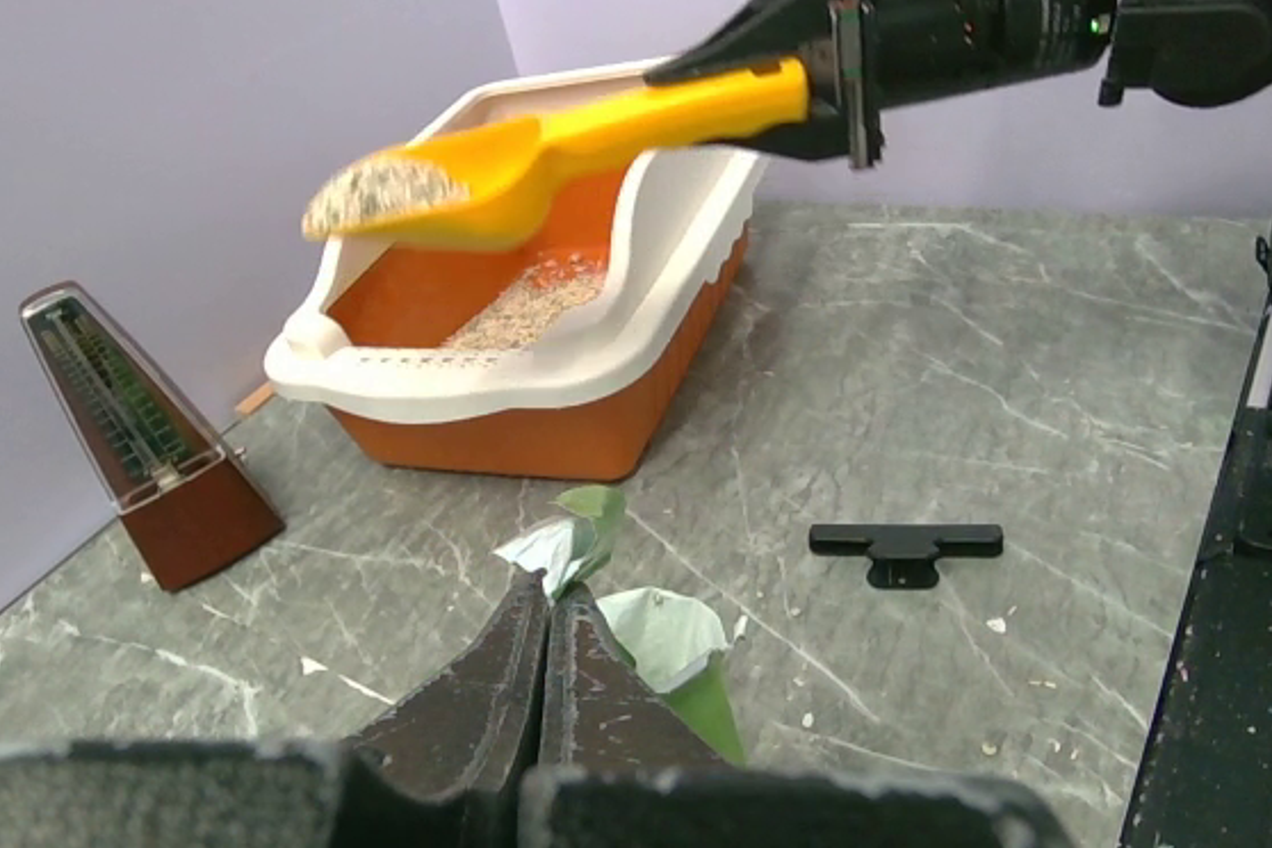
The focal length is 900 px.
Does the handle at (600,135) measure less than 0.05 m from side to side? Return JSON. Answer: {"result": true}
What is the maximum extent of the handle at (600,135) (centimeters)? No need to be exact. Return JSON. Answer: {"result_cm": 11}
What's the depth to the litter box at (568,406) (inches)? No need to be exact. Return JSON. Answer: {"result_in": 21}
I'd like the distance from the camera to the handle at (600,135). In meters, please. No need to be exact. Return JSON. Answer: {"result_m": 0.38}
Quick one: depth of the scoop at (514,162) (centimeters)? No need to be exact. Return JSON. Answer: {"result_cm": 38}
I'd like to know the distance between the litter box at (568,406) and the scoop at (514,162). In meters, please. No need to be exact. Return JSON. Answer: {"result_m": 0.18}
